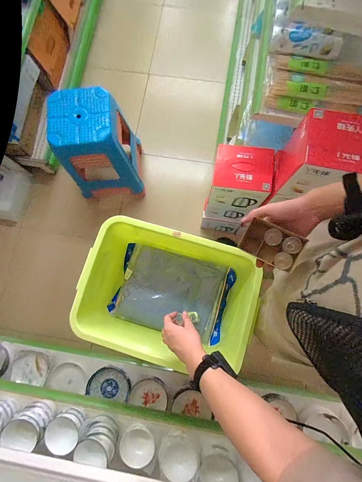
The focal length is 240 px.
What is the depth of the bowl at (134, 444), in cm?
80.8
